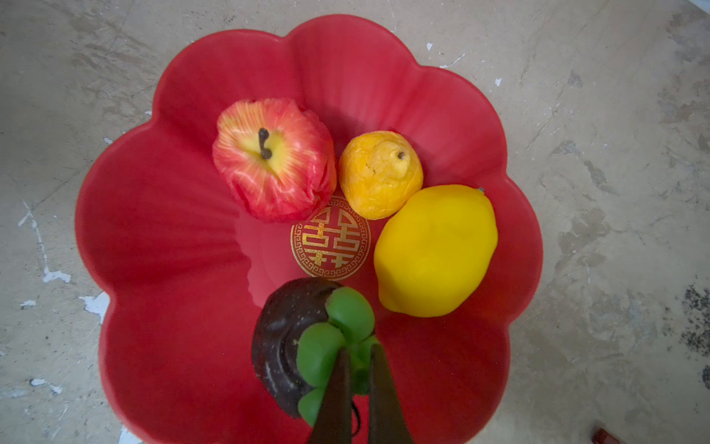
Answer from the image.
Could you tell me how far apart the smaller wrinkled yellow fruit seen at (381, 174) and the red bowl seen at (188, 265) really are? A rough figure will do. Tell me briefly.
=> About 13 centimeters apart.
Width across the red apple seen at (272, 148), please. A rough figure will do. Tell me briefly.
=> About 6 centimeters.
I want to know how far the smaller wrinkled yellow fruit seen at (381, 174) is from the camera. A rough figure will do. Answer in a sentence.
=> It's roughly 15 centimeters from the lens.
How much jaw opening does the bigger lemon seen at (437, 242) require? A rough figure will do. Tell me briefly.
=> Around 6 centimeters across.
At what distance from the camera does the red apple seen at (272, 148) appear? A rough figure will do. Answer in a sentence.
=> It's roughly 13 centimeters from the lens.
